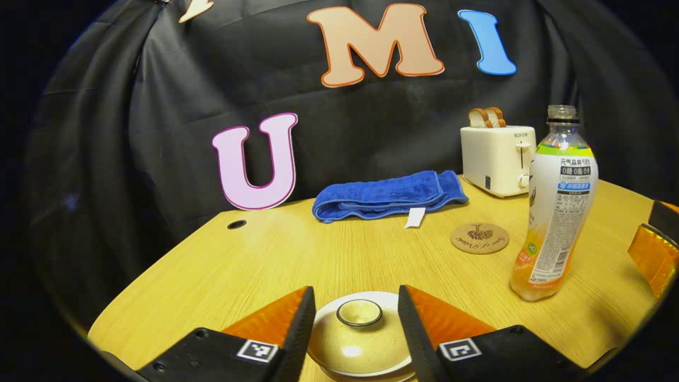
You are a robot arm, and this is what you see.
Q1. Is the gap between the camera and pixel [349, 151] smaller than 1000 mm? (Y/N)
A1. Y

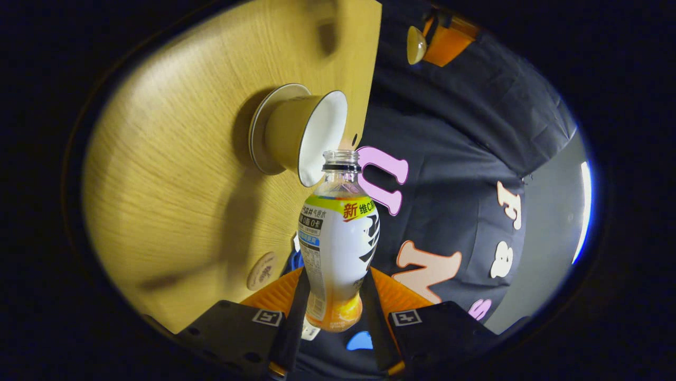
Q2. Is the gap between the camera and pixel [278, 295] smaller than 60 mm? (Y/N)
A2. N

